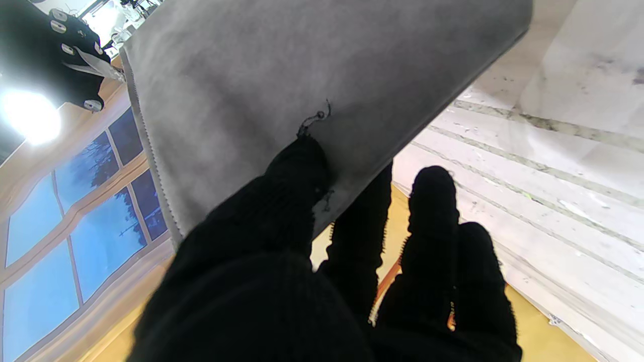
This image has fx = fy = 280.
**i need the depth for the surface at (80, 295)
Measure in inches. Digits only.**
24.0

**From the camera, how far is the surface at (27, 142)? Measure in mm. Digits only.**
961

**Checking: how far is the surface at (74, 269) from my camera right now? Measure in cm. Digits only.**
64.8

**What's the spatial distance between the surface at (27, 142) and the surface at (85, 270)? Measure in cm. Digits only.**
68.7

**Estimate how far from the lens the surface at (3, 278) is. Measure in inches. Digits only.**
27.7

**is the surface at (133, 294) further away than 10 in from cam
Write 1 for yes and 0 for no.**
1

